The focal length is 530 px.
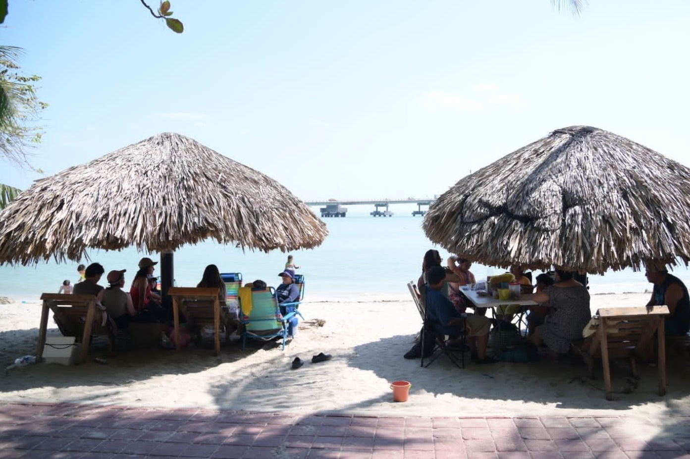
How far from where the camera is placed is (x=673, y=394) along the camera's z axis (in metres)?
4.54

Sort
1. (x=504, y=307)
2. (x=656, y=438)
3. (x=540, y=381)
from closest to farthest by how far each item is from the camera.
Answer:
(x=656, y=438) < (x=540, y=381) < (x=504, y=307)

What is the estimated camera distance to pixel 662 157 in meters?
5.75

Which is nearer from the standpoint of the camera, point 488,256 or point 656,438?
point 656,438

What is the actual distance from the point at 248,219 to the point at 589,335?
12.5 feet

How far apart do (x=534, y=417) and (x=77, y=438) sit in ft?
10.9

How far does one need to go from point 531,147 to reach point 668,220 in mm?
1832

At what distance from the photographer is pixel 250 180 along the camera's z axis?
7.08 m

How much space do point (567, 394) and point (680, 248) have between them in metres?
1.63

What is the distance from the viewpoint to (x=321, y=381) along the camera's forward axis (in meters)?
5.32

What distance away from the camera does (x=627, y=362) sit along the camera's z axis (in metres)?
5.16

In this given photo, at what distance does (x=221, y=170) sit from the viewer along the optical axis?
686 centimetres

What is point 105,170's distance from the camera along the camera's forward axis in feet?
21.2

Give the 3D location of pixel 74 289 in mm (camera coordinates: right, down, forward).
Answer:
(-3163, 701, 6238)

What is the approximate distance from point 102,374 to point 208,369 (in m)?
1.07

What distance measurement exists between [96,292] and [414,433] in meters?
4.32

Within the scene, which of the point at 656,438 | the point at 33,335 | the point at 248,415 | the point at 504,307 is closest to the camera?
the point at 656,438

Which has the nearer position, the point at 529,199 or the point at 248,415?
the point at 248,415

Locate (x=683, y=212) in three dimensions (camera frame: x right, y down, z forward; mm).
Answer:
(3144, -161, 4957)

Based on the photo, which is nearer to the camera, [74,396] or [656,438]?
[656,438]

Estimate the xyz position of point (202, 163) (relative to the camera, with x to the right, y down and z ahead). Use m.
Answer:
(-1.80, -0.84, 6.77)

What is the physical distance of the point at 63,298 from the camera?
570 centimetres

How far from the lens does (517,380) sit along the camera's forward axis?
5062 millimetres
